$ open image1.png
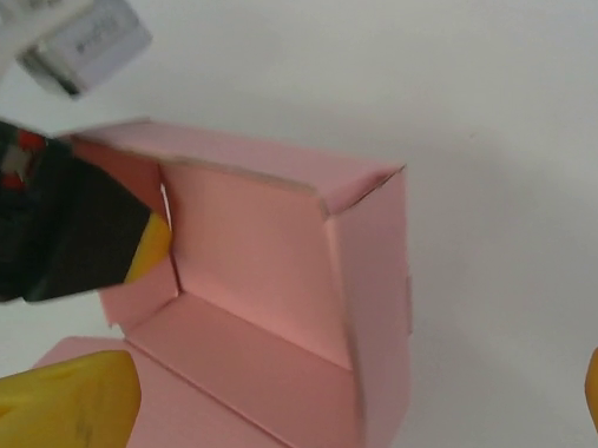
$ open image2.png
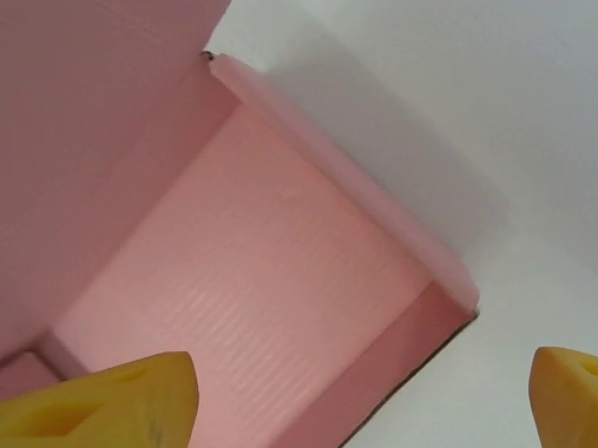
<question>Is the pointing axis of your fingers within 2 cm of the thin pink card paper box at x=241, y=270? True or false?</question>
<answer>False</answer>
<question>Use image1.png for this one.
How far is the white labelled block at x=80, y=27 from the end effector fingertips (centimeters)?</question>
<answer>15.7 cm</answer>
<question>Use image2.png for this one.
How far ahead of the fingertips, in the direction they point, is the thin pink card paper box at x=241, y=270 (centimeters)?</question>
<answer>7.5 cm</answer>
